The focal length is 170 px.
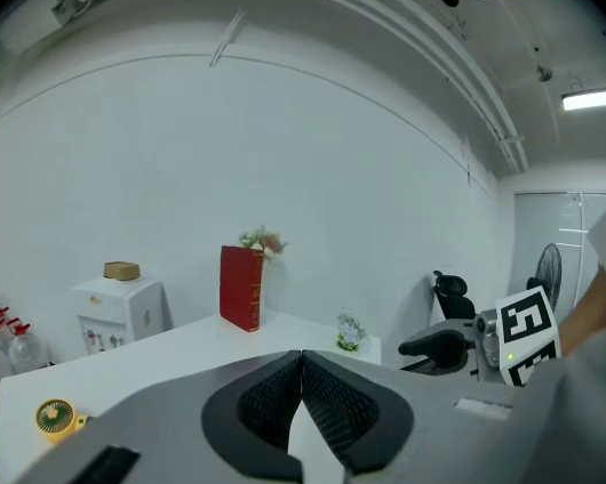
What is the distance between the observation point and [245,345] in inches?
17.23

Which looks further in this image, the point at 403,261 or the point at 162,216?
the point at 403,261

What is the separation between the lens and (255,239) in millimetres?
632

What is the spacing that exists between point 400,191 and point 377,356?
1098 mm

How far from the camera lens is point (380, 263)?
3.503 ft

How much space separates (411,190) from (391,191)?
0.714 ft

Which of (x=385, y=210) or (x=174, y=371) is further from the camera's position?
(x=385, y=210)

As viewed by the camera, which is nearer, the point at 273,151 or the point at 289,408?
the point at 289,408

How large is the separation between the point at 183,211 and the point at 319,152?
0.77 meters

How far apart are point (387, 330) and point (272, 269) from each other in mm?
995

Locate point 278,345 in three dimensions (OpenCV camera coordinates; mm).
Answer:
(-76, 312, 463)

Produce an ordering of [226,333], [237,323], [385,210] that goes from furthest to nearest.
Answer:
[385,210] > [237,323] > [226,333]

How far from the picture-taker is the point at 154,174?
0.67m

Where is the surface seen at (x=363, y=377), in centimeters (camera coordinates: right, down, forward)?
(2.8, 6.2, 6.3)

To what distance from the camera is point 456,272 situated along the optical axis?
142.1 cm

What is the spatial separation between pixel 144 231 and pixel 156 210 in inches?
4.45

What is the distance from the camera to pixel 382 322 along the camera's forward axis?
1107 mm

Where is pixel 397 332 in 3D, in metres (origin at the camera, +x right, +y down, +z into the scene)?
(0.768, 0.722, 1.172)

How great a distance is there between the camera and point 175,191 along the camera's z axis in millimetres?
705

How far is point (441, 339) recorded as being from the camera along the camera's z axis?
0.18 meters

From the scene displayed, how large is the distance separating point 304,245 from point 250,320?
0.49 metres

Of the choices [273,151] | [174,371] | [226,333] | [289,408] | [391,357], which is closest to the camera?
[289,408]

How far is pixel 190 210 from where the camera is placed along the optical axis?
731 mm
